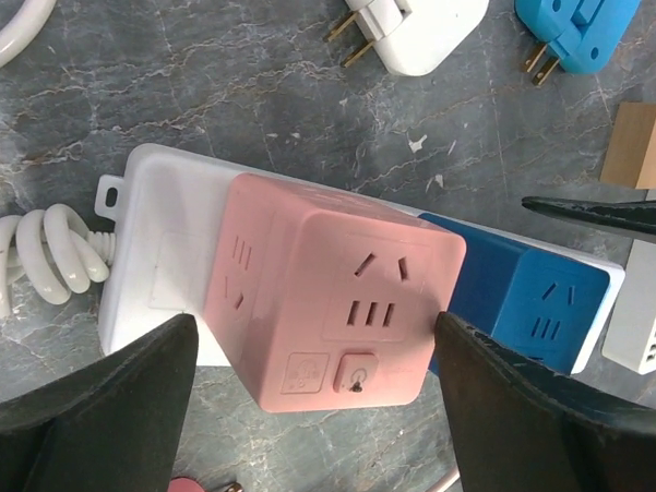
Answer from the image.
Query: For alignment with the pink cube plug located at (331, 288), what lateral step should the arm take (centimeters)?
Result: Estimate: 0.5 cm to the right.
